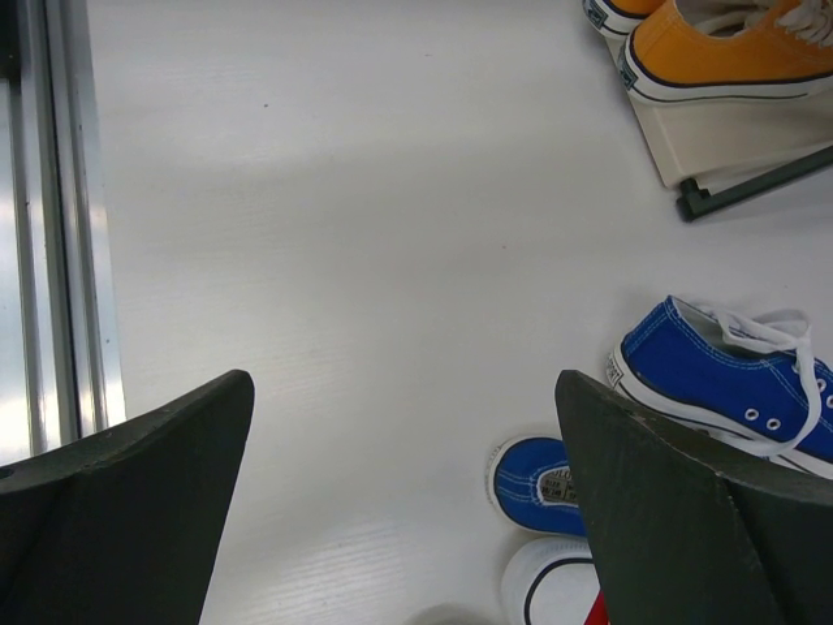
Question: To make the blue shoe at column 530, row 488 bump the orange shoe at column 756, row 52 by a sideways shove, should the shove go rightward or leftward, as the camera sees it?
Answer: rightward

Question: If the arm must stay on the far side of the orange shoe at column 756, row 52 from the blue shoe at column 530, row 488, which side of the orange shoe at column 756, row 52 should it be on, right or left?
Answer: right

Question: With y measured downward from the top of the image, whose center has the lower y number, the orange shoe at column 756, row 52 or the blue shoe at column 530, row 488?
Answer: the orange shoe

